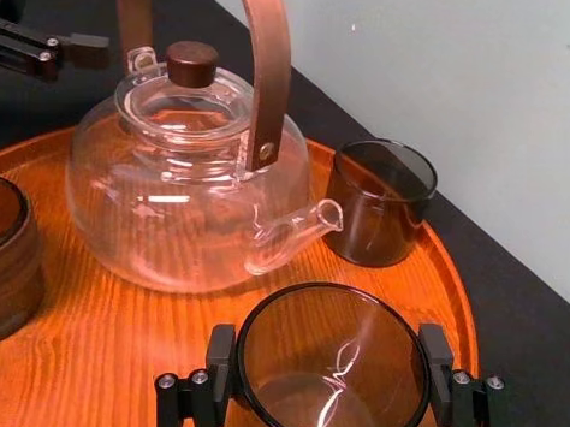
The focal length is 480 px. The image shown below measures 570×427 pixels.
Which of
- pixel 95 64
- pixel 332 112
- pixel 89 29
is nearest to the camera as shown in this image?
pixel 95 64

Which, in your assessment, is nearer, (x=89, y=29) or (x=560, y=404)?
(x=560, y=404)

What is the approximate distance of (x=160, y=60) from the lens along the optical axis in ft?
1.692

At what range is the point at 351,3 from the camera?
43.8 centimetres

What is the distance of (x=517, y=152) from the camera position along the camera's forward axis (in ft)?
1.052

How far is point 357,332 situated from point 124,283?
0.149 m

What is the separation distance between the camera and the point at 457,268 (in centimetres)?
32.6

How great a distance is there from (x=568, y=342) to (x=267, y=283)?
0.622 feet

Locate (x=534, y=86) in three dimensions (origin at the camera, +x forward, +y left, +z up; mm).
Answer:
(298, -164, 84)

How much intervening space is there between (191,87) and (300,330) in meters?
0.137

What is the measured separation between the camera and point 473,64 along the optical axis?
33.6cm

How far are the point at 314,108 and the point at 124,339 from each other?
0.305m

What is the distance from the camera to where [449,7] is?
0.342 m

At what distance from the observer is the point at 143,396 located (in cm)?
23.1

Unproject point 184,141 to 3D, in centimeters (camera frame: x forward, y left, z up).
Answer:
(23.8, 5.0, 3.6)

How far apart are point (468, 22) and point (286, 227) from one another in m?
0.217

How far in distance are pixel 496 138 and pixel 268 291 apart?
197mm

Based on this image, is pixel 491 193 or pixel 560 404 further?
pixel 491 193

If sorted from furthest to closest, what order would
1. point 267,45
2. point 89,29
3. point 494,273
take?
point 89,29
point 494,273
point 267,45

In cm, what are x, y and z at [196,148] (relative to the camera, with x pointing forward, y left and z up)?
(23.8, 4.4, 3.3)

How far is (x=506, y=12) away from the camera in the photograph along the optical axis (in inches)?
11.89

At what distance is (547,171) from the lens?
0.304 meters

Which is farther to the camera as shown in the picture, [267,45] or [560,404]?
[560,404]
